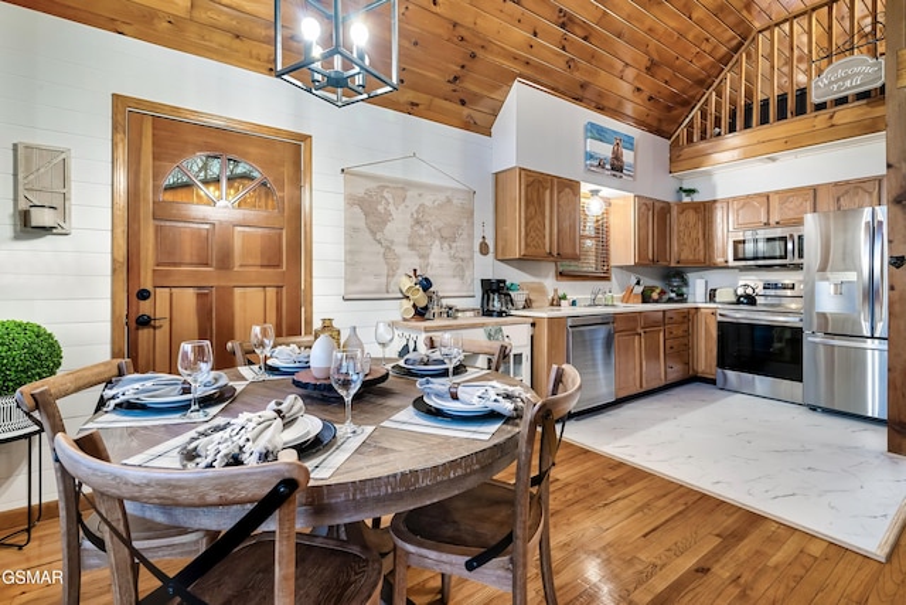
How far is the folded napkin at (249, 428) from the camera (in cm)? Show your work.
Endpoints: (178, 457), (304, 409)
Actual size ≈ 28.2 cm
Apparent size = √((304 - 178)² + (457 - 409)²) = 135 px
Focal length ≈ 440 px
Distance = focal length × actual size / apparent size = 440 × 28.2 / 135 = 91.9 cm
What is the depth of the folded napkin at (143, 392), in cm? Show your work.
Endpoints: (101, 400), (182, 378)
Actual size ≈ 27.8 cm
Apparent size = √((182 - 101)² + (400 - 378)²) = 84 px
Distance = focal length × actual size / apparent size = 440 × 27.8 / 84 = 145.6 cm
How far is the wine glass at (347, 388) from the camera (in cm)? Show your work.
Endpoints: (347, 348), (347, 436)
Actual size ≈ 23.2 cm
Apparent size = 436 - 348 = 88 px
Distance = focal length × actual size / apparent size = 440 × 23.2 / 88 = 116.0 cm
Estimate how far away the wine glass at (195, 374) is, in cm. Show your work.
Endpoints: (195, 339), (195, 419)
Actual size ≈ 23.6 cm
Apparent size = 419 - 339 = 80 px
Distance = focal length × actual size / apparent size = 440 × 23.6 / 80 = 129.8 cm
